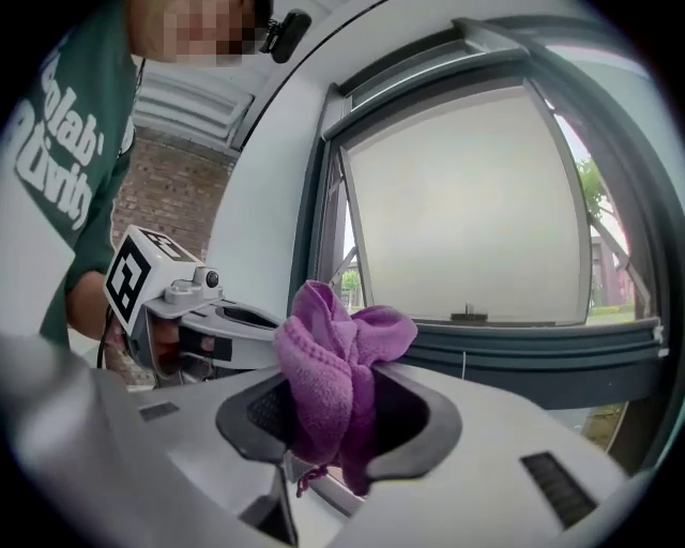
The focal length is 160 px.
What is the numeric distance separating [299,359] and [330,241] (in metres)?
0.466

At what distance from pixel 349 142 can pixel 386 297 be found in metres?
0.613

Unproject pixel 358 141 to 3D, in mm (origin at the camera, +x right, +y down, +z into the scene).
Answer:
(61, -543, 530)

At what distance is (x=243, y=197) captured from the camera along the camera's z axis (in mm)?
375

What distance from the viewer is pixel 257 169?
40.0 cm

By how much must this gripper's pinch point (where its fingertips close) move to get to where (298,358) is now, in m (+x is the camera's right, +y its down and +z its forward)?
(-0.014, -0.016, -0.037)

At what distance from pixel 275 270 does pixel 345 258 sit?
235 mm

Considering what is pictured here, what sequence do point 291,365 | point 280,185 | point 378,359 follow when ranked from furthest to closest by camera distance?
point 280,185
point 378,359
point 291,365

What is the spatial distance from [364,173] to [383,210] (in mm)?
210

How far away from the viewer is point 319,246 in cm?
49.5

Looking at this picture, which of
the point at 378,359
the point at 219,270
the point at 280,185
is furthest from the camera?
the point at 280,185

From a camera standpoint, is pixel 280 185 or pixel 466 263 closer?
pixel 466 263

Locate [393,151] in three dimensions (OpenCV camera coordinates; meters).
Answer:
(0.191, -0.479, 0.505)

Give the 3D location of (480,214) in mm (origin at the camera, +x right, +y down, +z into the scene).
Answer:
(344, -160, 319)

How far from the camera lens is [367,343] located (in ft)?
0.319

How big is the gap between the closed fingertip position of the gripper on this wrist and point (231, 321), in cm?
8.7

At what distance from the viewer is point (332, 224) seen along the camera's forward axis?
520mm

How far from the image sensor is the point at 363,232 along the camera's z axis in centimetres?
57.3

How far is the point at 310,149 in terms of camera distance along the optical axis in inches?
22.10

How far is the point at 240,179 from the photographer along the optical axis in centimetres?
36.4

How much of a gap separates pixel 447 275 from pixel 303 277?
408mm

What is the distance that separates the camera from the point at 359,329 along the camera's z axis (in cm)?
10.1

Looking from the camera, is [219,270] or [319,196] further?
[319,196]

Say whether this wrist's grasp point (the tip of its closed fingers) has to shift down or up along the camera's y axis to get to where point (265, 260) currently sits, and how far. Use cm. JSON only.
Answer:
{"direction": "up", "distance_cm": 10.4}

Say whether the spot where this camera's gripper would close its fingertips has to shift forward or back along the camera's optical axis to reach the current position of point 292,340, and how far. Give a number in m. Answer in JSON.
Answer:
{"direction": "back", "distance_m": 0.033}

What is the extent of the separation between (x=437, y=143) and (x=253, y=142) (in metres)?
0.585

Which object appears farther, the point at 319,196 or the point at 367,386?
the point at 319,196
